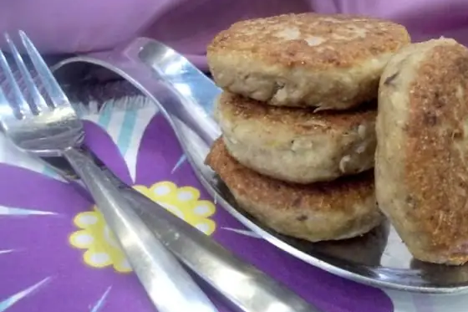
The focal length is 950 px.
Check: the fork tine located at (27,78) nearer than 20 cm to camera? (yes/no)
no
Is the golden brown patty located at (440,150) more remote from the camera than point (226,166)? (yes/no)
no
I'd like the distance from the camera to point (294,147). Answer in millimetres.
281 mm
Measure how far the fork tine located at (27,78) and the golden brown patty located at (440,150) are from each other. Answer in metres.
0.180 m
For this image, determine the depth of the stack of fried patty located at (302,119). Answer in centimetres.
28.5 cm
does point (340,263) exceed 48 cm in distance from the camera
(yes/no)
no
